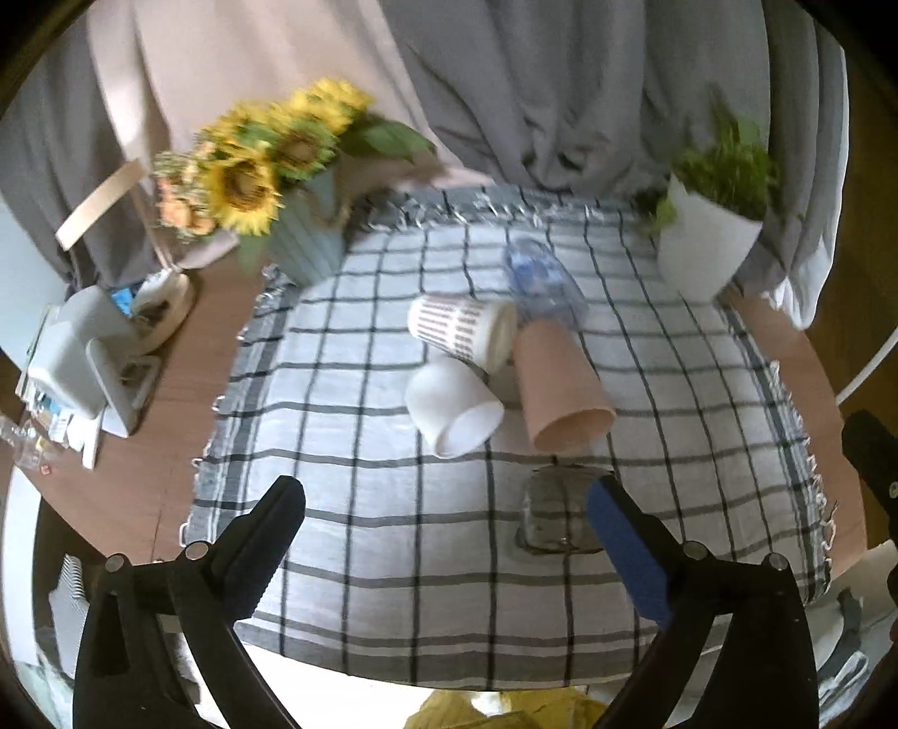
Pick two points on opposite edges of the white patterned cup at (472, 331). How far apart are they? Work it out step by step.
Real span: about 9.9 cm
Endpoints: (408, 315), (512, 341)
Span in the image = sqrt((512 - 408)^2 + (341 - 315)^2) = 107 px
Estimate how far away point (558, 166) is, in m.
0.370
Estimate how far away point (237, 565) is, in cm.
6.0
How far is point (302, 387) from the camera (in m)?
0.337
